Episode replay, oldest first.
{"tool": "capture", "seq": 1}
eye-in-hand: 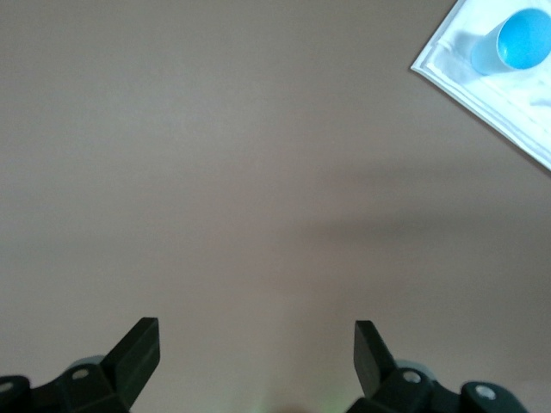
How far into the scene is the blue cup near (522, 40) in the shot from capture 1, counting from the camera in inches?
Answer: 19 inches
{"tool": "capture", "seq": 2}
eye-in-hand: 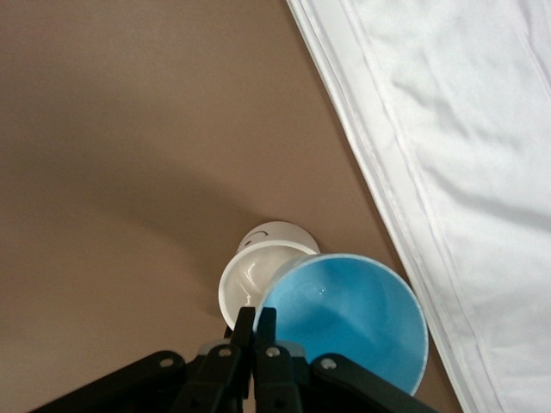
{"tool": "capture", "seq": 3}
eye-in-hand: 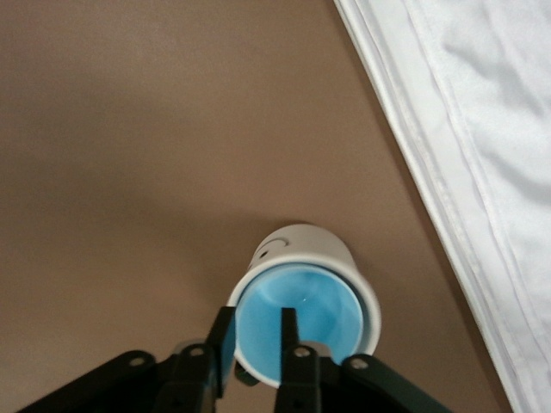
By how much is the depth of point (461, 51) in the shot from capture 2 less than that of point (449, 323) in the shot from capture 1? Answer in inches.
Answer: 13 inches
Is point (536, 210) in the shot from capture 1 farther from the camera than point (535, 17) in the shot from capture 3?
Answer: yes
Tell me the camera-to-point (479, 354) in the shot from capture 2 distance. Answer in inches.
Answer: 13 inches
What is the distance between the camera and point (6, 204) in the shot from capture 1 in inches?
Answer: 23 inches
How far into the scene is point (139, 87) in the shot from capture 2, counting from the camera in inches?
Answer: 11 inches
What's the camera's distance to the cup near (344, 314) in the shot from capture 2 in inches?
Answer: 8 inches
